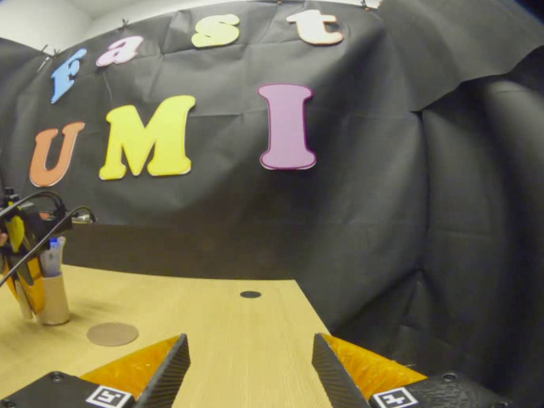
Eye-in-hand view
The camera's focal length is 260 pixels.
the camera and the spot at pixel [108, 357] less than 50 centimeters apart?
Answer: Yep
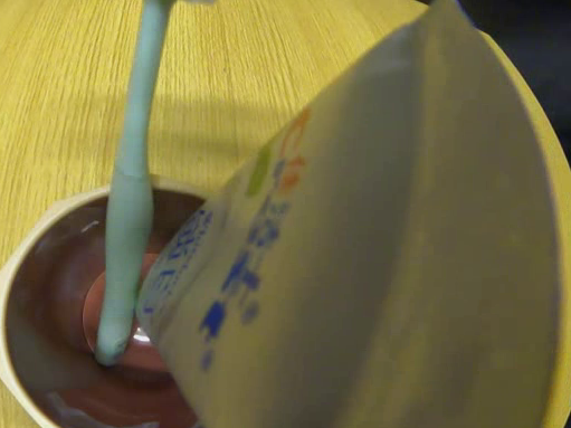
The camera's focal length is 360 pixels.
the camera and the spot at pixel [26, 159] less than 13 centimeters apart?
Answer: Nope
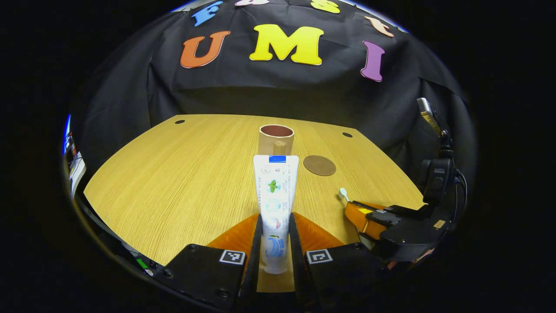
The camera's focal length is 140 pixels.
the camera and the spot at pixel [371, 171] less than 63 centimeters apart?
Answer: Yep
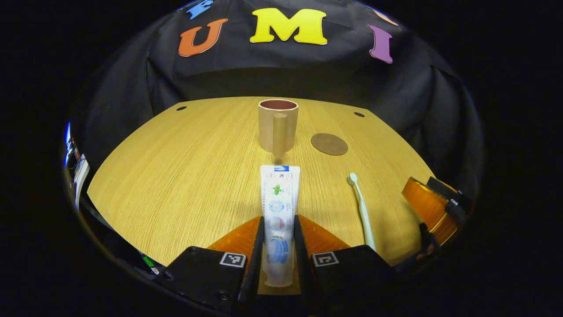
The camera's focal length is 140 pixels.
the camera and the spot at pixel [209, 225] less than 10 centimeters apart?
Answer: Nope
